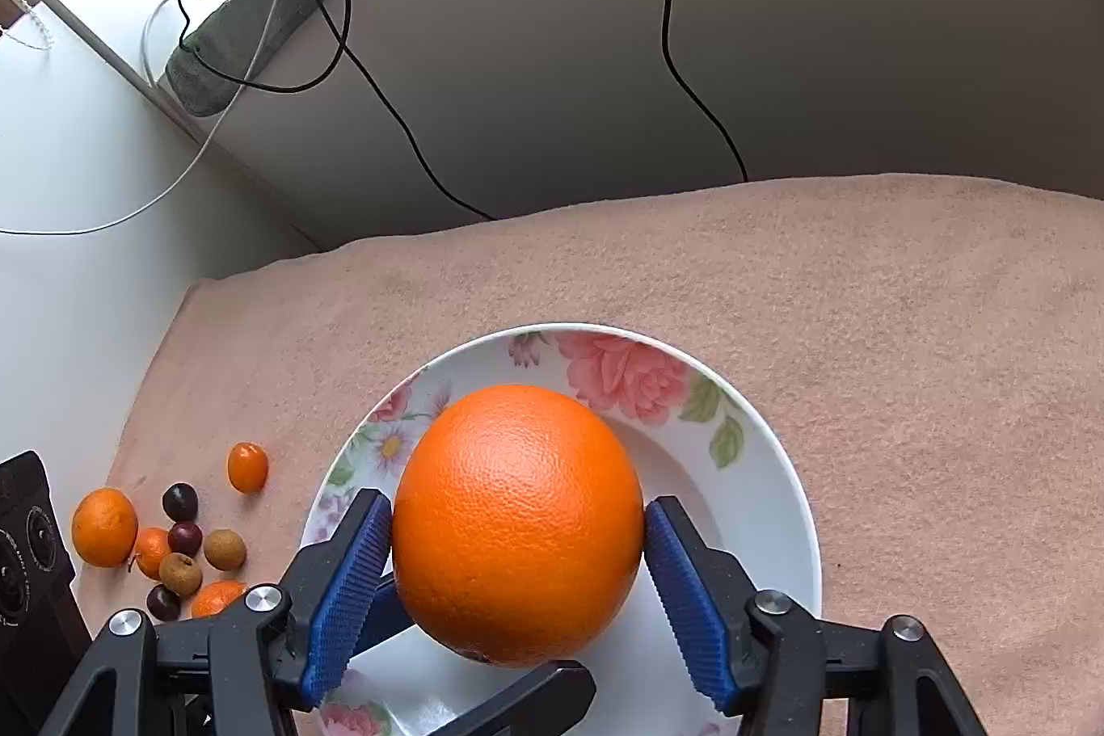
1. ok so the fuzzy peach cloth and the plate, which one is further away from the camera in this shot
fuzzy peach cloth
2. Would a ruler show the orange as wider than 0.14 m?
no
